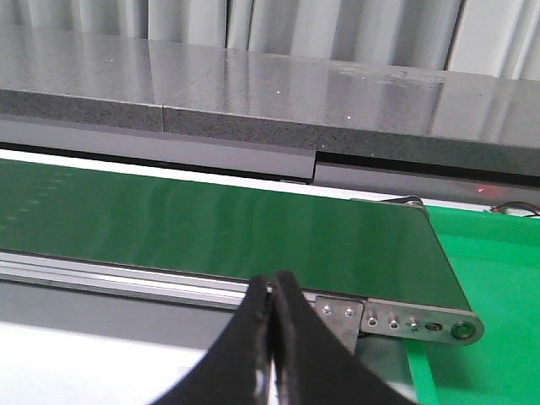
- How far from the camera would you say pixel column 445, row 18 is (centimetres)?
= 103.1
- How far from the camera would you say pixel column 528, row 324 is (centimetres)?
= 37.6
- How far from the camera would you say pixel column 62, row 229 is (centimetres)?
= 33.4
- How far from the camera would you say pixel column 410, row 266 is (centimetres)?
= 32.7
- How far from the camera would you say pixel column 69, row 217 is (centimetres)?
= 35.0
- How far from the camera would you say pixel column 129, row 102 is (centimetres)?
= 57.9
